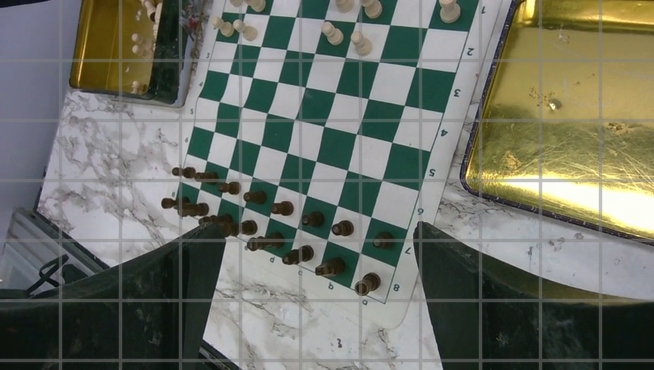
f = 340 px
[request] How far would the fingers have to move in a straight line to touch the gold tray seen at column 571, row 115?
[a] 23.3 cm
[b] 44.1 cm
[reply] [a] 23.3 cm
